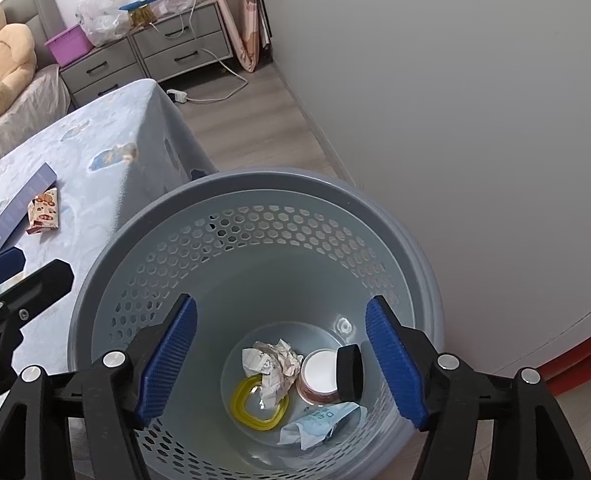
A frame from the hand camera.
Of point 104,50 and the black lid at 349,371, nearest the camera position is the black lid at 349,371.
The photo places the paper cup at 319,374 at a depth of 318mm.
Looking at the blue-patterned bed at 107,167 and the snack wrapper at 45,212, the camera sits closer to the snack wrapper.
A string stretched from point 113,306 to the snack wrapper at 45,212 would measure 178mm.
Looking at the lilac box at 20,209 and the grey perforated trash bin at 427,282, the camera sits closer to the grey perforated trash bin.
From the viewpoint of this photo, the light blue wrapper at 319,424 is 273mm away.
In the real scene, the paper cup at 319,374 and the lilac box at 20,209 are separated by 443mm, point to point.
